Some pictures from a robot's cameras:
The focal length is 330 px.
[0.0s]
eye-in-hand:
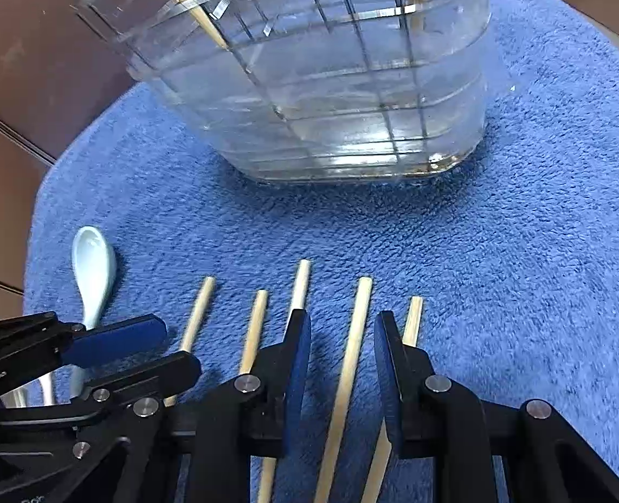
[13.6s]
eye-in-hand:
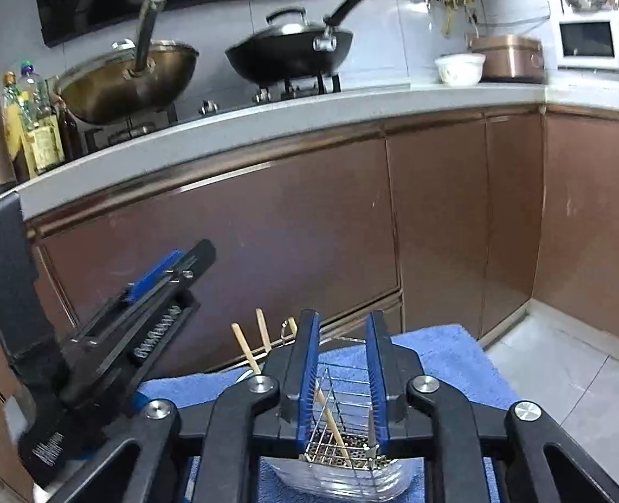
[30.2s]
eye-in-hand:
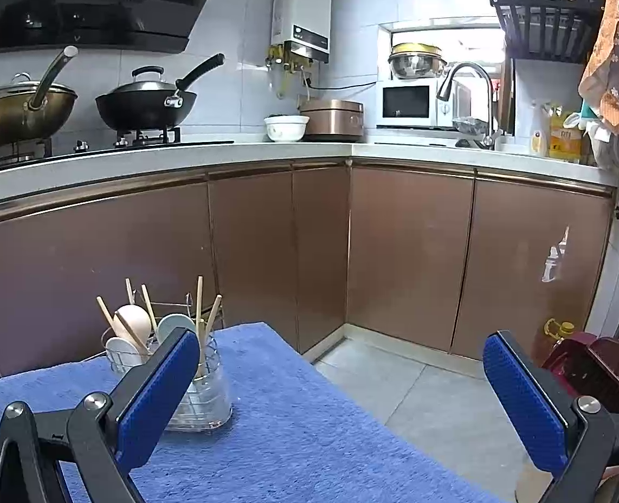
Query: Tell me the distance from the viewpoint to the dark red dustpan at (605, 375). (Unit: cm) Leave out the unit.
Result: 47.0
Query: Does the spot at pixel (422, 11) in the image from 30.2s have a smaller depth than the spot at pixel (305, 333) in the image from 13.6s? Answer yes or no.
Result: no
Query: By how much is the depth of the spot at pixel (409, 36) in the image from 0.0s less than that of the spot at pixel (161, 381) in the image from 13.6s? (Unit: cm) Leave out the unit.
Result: 38.3
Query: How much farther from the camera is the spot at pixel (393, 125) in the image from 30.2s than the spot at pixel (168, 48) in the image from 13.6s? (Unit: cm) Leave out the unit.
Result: 104.7
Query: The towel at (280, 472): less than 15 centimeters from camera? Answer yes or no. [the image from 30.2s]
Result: no
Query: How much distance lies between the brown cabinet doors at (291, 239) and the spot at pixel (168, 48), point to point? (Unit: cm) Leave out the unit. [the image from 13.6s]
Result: 42.4
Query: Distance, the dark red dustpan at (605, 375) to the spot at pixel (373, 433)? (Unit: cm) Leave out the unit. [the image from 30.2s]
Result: 56.4
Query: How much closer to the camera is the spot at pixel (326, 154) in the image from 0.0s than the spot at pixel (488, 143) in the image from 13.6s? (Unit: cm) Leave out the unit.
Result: 50.8
